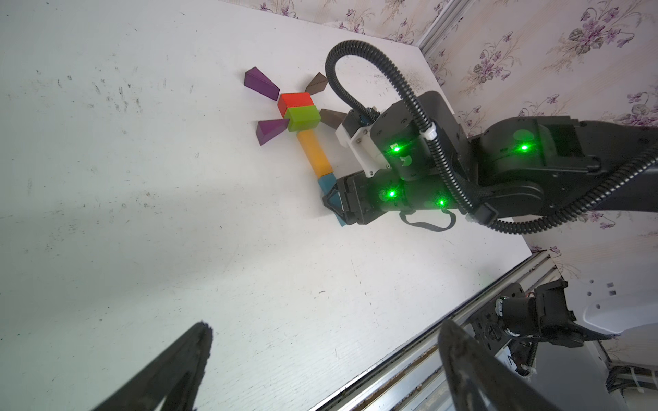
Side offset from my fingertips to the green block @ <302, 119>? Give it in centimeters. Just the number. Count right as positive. -4.1
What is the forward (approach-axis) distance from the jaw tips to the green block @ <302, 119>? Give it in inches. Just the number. 14.8
